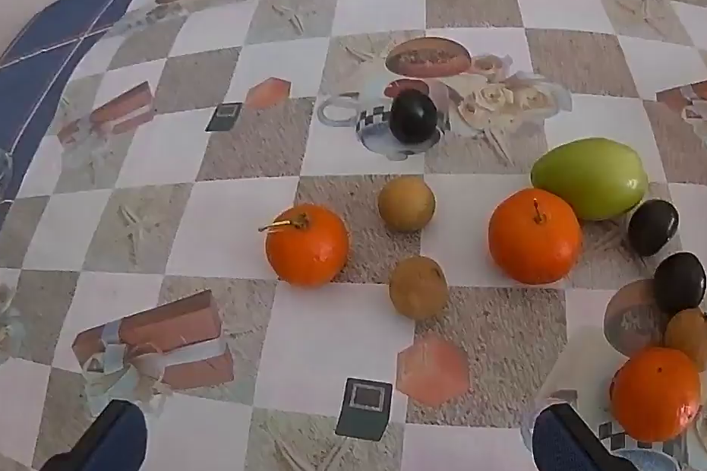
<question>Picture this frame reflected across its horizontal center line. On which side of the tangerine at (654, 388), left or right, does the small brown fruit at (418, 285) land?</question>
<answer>left</answer>
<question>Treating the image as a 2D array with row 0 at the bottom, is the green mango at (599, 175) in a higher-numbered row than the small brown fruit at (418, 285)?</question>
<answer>yes</answer>
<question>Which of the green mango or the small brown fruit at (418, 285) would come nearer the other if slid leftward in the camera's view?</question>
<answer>the green mango</answer>
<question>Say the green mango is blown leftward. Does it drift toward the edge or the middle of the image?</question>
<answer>the middle</answer>
